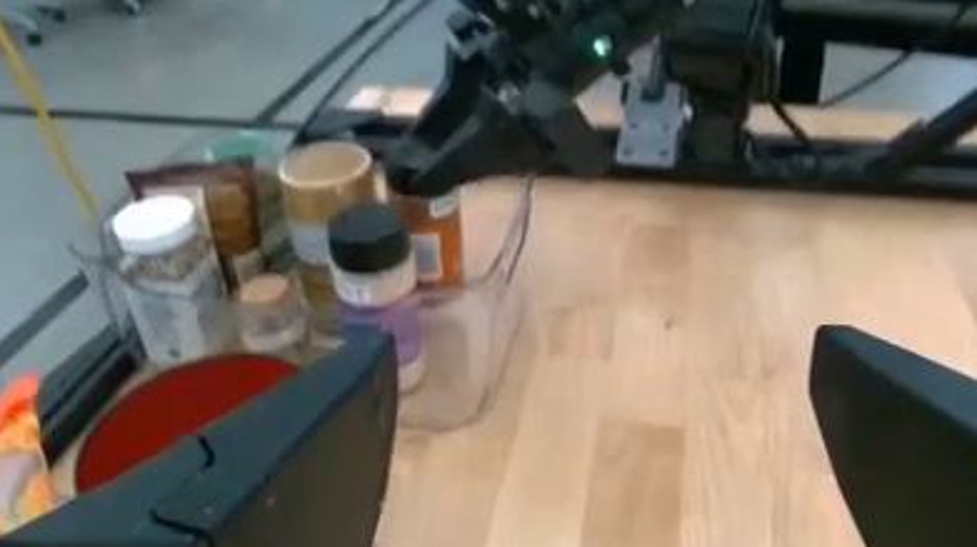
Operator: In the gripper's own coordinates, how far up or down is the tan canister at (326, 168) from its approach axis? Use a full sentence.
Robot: The TCP, moving up or down in the end effector's frame to center on the tan canister at (326, 168), needs to go 9.0cm down.
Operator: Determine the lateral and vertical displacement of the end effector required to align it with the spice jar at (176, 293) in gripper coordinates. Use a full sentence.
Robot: In gripper coordinates, pointing the fingers straight at the spice jar at (176, 293) calls for a shift of 21.3cm to the left and 14.8cm down.
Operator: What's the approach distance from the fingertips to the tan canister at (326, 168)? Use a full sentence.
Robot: Along the gripper's pointing direction, the tan canister at (326, 168) lies ahead of the fingertips by 38.4cm.
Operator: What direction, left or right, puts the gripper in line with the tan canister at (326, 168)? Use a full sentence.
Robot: With the gripper as reference, the tan canister at (326, 168) sits to the left.
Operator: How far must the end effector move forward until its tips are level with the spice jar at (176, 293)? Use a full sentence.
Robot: The fingertips would draw even with the spice jar at (176, 293) after a forward move of 32.8cm.
